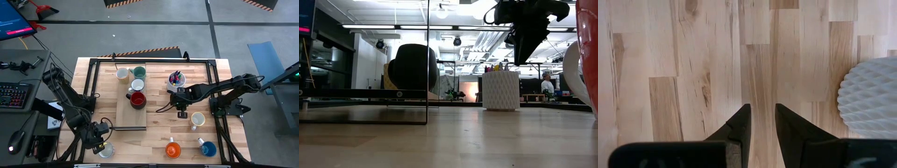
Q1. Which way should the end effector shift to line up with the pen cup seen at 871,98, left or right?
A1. Right

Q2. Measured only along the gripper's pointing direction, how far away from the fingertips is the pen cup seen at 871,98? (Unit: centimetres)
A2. 5.4 centimetres

